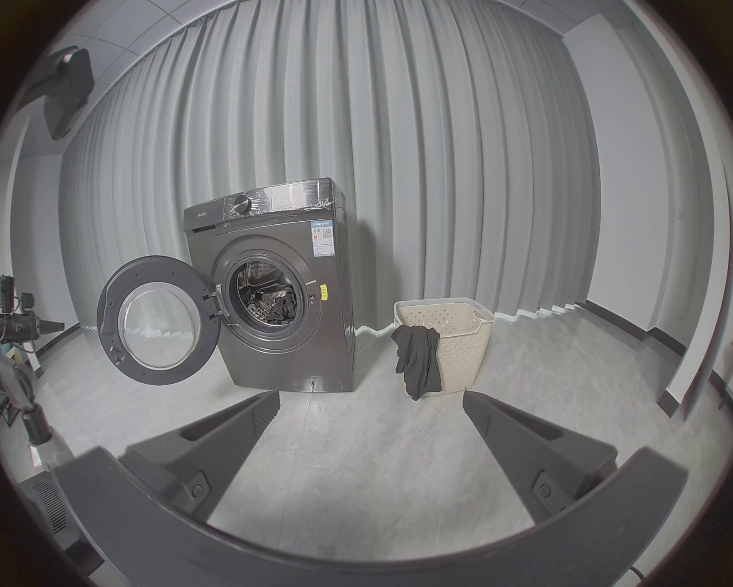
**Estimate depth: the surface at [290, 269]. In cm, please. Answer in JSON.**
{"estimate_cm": 64.2}

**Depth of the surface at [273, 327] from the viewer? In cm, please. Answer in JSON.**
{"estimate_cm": 77.5}

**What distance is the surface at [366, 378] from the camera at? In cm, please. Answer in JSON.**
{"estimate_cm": 92.4}

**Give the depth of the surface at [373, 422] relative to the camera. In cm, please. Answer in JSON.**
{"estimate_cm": 68.3}

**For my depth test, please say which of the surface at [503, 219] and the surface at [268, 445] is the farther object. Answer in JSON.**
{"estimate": "surface at [503, 219]"}

